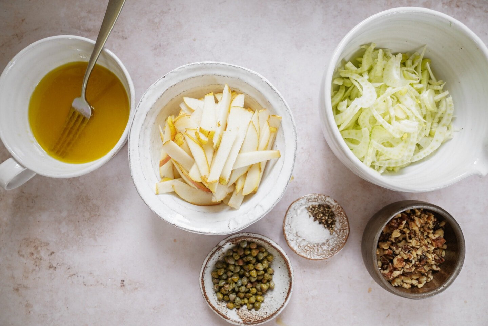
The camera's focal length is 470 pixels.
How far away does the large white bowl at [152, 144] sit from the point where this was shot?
Its depth is about 48 cm.
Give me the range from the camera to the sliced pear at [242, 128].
I'd estimate 44 cm.
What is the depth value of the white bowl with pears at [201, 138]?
It's roughly 43 cm from the lens.
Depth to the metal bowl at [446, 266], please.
It's roughly 52 cm from the lens.
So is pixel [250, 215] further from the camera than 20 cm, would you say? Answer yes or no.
yes
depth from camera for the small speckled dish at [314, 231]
The small speckled dish at [314, 231] sits about 54 cm away.
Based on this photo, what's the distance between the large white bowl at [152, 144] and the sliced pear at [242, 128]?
It comes to 10 cm.
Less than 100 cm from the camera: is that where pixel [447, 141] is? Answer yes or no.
yes
